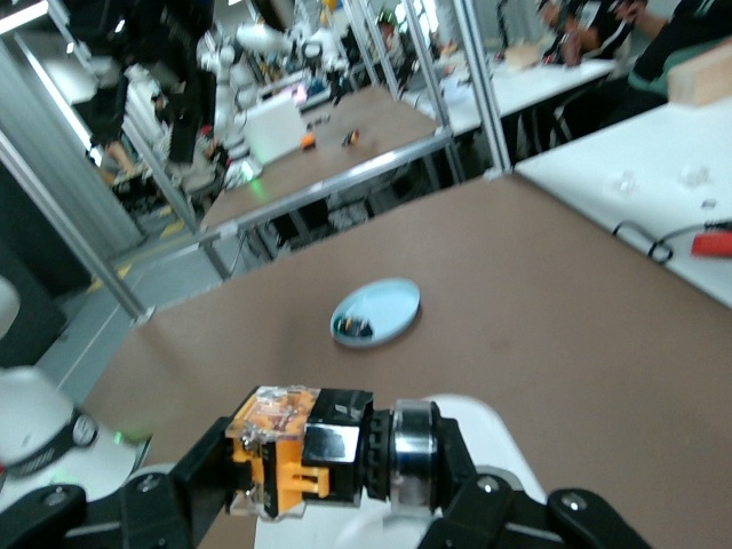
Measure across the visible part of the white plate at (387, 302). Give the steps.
Physical size: about 19.0 cm
Opposite edges: (332, 335), (419, 291)
Size in the image = sqrt((419 - 332)^2 + (335 - 291)^2) = 97 px
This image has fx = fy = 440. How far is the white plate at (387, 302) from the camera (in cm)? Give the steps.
Depth = focal length * physical size / size in the image = 440 * 19.0 / 97 = 86.2 cm
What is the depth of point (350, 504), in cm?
13.3
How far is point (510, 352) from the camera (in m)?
0.671
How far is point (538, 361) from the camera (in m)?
0.636
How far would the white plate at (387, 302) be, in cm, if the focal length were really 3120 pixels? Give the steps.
Depth = focal length * physical size / size in the image = 3120 * 19.0 / 97 = 611.1 cm
